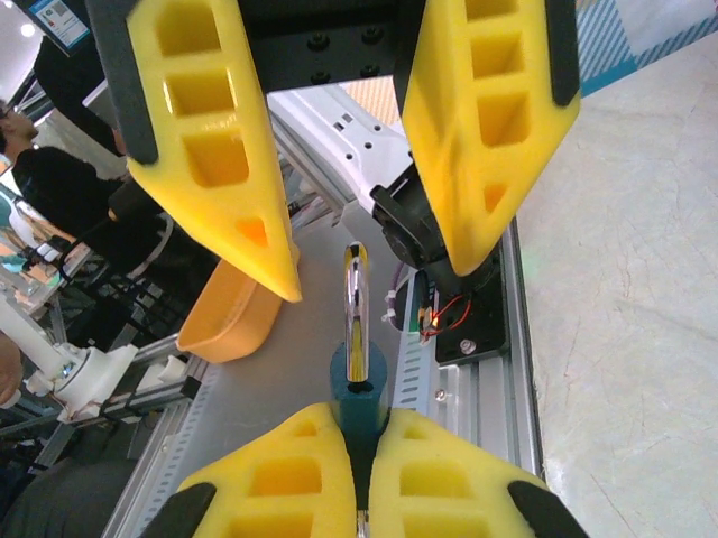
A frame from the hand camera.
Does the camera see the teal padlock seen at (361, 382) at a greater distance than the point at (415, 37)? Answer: no
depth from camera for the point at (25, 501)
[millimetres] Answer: 729 mm
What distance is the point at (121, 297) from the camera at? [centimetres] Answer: 317.8 cm
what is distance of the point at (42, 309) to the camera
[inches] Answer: 102.5 in
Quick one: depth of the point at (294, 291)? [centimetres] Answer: 8.9 cm
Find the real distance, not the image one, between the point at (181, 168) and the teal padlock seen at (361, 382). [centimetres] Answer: 5.2 cm
